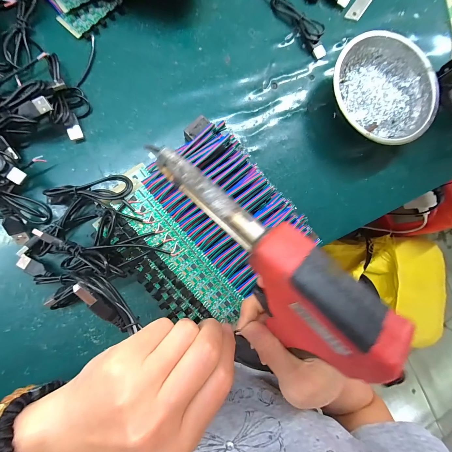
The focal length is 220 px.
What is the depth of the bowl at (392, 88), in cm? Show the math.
Opposite edges: (385, 30), (385, 145)
Real size ~ 14.1 cm
Size in pixels = 145 - 30 = 115 px
Depth = focal length * real size / size in pixels = 220 * 14.1 / 115 = 27.0 cm
